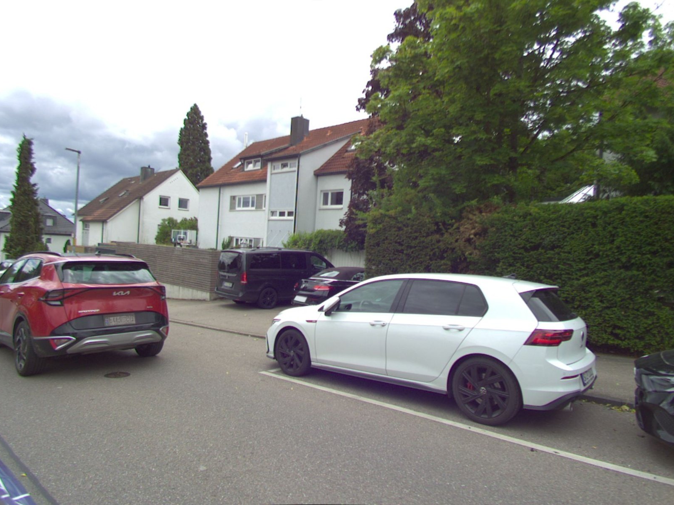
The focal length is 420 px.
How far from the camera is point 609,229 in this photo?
697 cm

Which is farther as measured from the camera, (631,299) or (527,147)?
(527,147)

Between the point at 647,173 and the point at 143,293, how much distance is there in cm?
1293

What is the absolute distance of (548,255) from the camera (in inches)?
295

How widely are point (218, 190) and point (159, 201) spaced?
1120 cm

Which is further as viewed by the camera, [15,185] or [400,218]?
[15,185]

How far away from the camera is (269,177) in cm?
2377

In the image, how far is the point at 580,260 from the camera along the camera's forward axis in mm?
7283

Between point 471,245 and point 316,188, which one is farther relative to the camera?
point 316,188

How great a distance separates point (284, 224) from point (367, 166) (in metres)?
8.23

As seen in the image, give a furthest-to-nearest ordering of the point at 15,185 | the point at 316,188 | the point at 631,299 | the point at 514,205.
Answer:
the point at 15,185
the point at 316,188
the point at 514,205
the point at 631,299

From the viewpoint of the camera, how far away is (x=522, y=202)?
809cm

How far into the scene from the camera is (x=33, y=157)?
38.7 meters

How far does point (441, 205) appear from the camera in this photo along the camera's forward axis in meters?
9.13

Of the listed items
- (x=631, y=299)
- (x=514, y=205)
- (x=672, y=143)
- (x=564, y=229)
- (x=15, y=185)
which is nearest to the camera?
(x=631, y=299)

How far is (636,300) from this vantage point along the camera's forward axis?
681 centimetres

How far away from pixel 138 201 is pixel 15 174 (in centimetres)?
1181

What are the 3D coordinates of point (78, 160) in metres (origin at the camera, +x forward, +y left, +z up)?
(17.24, 10.86, 3.78)

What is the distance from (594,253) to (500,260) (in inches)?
64.4

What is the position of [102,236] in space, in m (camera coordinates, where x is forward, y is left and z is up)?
(36.32, 20.72, 1.34)

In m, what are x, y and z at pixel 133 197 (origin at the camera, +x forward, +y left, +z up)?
(38.11, 18.82, 4.93)

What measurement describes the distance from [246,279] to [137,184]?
1419 inches

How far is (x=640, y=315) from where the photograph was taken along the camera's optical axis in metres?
6.80
